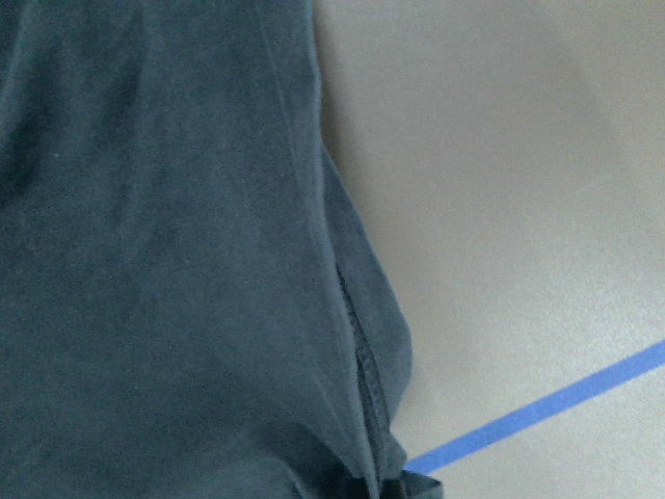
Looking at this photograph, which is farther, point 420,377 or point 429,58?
point 420,377

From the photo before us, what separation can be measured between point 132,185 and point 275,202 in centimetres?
5.8

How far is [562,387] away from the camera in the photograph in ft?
0.670

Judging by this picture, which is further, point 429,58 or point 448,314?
point 448,314

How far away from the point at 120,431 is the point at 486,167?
0.190m

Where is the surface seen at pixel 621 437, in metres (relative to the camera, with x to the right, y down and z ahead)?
(0.125, 0.082, 0.208)

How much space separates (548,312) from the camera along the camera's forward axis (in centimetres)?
19.8

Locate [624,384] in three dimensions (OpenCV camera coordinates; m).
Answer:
(0.123, 0.058, 0.202)

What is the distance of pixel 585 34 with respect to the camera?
174 mm

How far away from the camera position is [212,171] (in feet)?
0.608

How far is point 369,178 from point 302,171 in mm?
26

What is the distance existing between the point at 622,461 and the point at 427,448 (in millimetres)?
86

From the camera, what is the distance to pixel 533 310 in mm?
198

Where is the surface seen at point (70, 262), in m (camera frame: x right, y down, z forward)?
(-0.109, 0.006, 0.199)

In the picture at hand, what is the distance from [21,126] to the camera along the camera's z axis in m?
0.184

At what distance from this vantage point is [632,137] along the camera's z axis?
0.181 m

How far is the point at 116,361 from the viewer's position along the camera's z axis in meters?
0.205

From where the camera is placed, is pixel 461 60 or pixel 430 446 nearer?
pixel 461 60

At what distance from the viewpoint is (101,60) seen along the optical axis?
18.0 cm

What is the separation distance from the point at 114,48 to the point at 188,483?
7.00 inches

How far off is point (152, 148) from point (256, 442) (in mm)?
126
